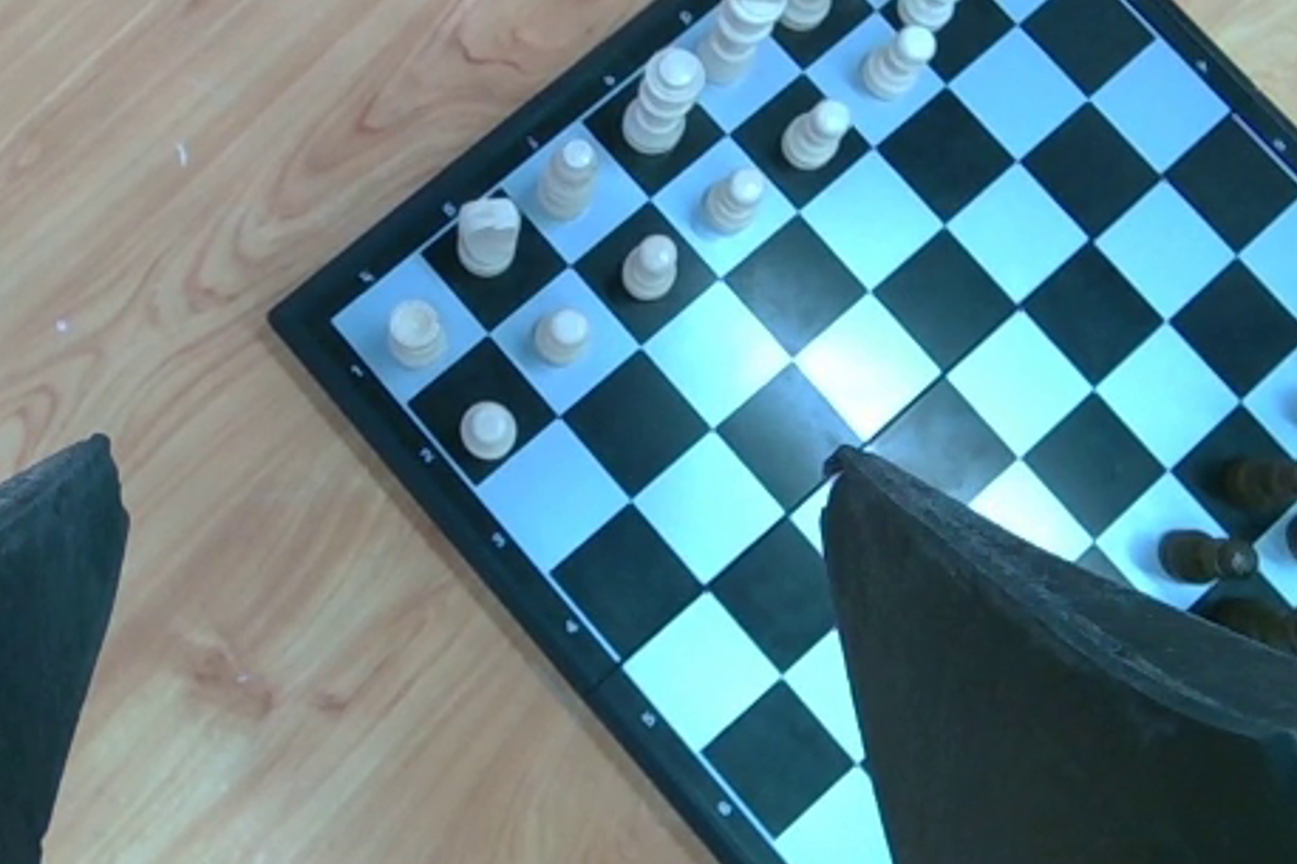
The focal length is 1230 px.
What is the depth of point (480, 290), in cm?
36.1
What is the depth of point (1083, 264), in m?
0.367
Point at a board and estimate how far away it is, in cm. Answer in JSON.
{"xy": [1040, 301], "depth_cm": 36.5}
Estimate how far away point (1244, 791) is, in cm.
6.8
